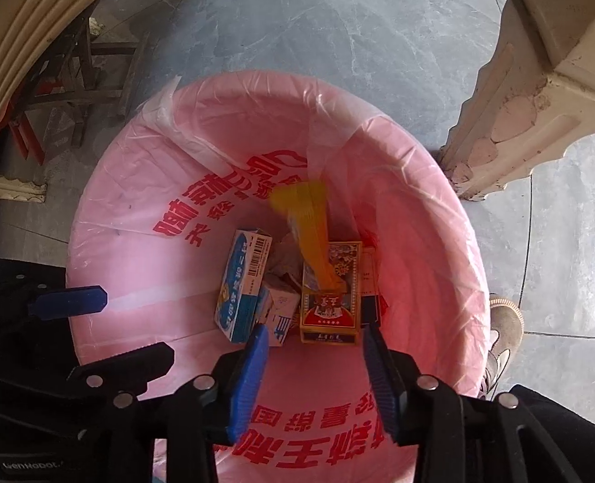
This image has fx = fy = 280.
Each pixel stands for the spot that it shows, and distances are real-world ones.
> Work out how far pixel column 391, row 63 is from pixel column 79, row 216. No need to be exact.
Around 44 cm
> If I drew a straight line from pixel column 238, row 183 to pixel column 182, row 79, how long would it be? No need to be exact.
Around 43 cm
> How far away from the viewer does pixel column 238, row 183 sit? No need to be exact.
Around 22 cm
